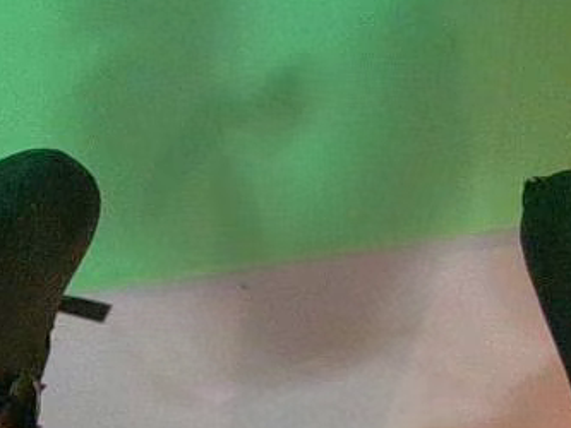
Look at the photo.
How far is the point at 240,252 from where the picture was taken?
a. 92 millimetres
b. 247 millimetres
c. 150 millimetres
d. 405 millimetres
d

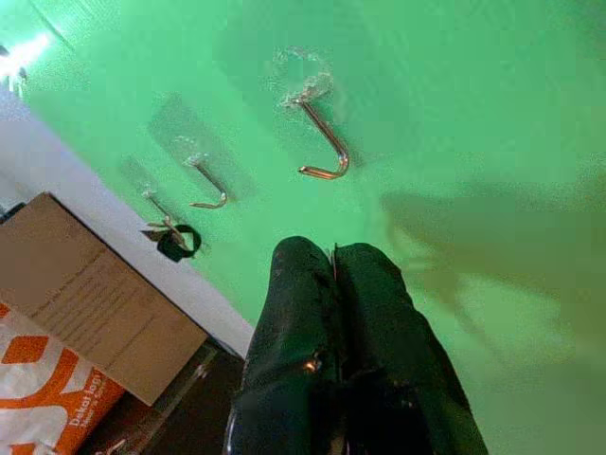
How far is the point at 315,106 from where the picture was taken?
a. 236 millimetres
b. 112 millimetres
b

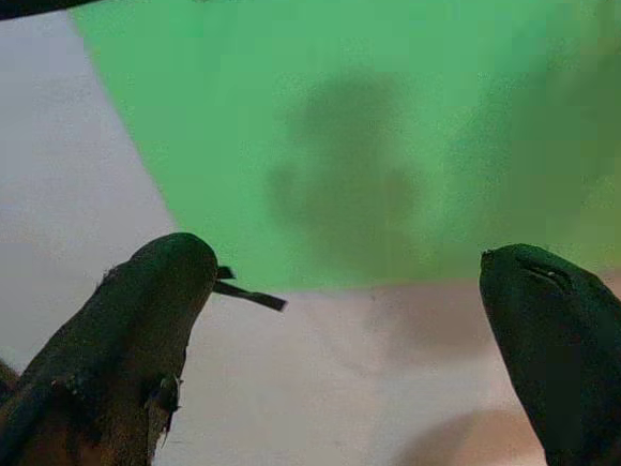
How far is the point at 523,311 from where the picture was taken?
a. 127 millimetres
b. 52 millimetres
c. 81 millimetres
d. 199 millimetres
c

